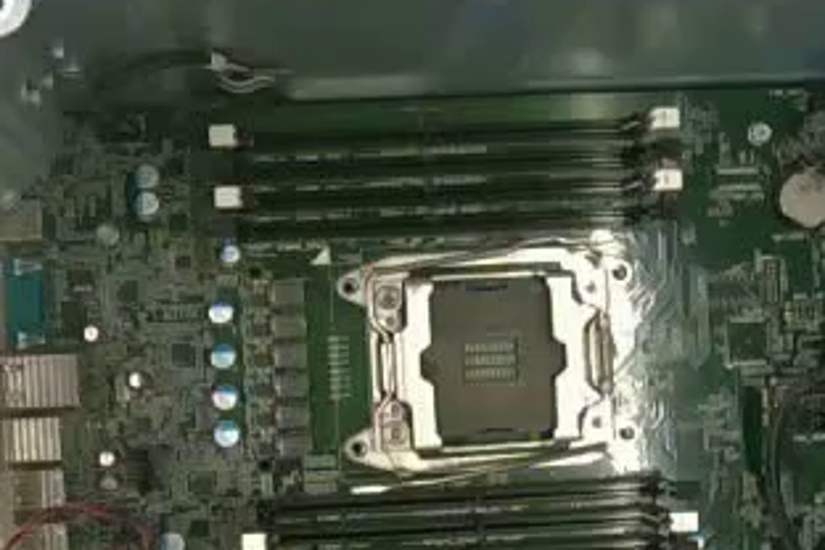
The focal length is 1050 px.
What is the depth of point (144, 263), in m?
0.356
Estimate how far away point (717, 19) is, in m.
0.286
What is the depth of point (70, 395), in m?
0.328
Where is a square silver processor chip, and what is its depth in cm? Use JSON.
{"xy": [493, 345], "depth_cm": 35.8}
